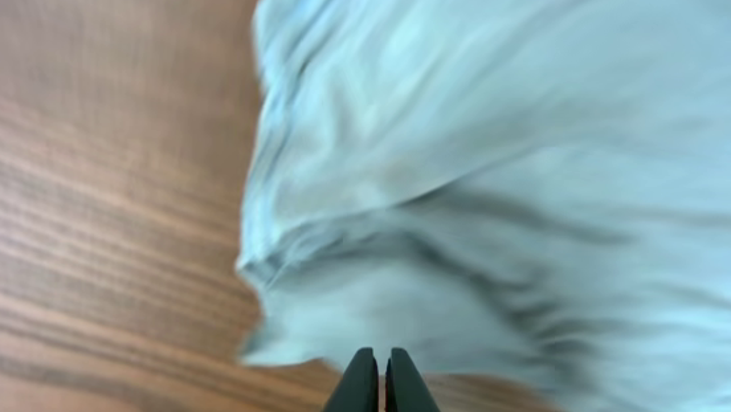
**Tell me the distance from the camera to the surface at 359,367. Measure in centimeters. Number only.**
8.1

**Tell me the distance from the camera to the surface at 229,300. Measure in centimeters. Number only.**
20.3

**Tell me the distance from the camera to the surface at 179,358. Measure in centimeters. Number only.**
21.0

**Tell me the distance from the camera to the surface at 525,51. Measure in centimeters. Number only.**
18.4

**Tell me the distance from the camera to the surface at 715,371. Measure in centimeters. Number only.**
28.1

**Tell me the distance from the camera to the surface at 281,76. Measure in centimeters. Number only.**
16.9

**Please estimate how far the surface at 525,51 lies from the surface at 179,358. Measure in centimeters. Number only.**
21.5

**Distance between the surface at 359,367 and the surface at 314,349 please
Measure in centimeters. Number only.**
13.6

